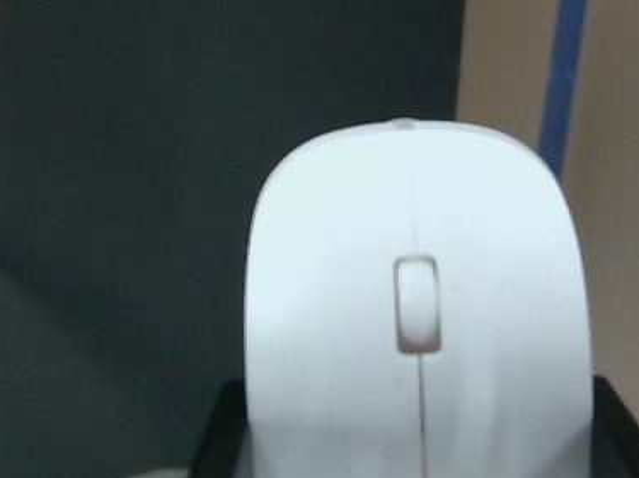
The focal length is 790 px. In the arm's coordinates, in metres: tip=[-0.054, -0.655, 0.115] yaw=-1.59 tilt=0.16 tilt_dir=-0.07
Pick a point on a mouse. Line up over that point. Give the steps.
Mouse: at (418, 301)
Where the gripper would land: (414, 422)
Error right in the picture ~ -0.001 m
Error up in the picture ~ 0.028 m
Picture right, in the arm's axes = (cos(yaw), sin(yaw)) = (cos(-1.59), sin(-1.59)) = (-0.019, -1.000)
Picture up, in the arm's axes = (-sin(yaw), cos(yaw)) = (1.000, -0.019)
Move = error right * picture right + error up * picture up = -0.001 * (-0.019, -1.000) + 0.028 * (1.000, -0.019) = (0.028, 0.000) m
Goal = tip + move = (-0.054, -0.655) + (0.028, 0.000) = (-0.026, -0.655) m
Distance to move = sqrt(0.028**2 + 0.000**2) = 0.028 m
Lined up before moving (within 0.02 m)? 0.028 >= 0.02, so no
